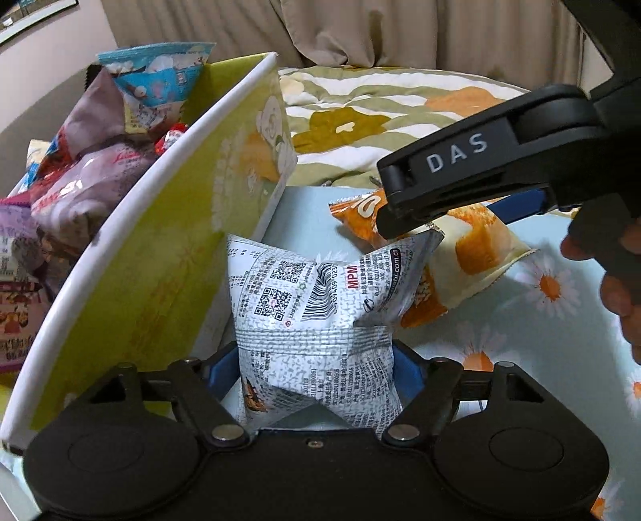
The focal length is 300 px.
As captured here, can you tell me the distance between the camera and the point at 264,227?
22.3cm

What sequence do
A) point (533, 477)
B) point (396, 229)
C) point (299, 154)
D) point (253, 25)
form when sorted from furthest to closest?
point (253, 25)
point (299, 154)
point (396, 229)
point (533, 477)

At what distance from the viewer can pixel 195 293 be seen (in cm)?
14.6

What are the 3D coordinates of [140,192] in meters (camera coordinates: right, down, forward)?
(-0.068, -0.033, 0.098)

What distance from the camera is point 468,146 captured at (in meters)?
0.077

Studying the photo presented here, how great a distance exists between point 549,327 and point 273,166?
0.237m

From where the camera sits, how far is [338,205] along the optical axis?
8.05 inches

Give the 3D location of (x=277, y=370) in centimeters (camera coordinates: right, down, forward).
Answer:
(-1.5, 3.6, 11.2)

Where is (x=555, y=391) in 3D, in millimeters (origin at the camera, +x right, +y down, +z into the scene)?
(146, 69, 127)

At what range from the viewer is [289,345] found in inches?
4.44

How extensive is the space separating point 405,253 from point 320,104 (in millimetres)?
837

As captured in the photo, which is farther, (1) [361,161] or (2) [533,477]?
(1) [361,161]

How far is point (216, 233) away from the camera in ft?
0.518

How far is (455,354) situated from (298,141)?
65.6 centimetres

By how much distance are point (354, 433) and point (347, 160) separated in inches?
22.54

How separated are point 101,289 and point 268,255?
0.074m

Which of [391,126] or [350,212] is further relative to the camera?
[391,126]

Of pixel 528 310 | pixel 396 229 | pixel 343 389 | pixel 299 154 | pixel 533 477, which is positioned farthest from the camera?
pixel 299 154

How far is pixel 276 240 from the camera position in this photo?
22.5cm

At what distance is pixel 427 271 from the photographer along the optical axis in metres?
0.143

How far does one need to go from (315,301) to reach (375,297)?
0.078 feet

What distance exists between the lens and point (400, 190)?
0.097m
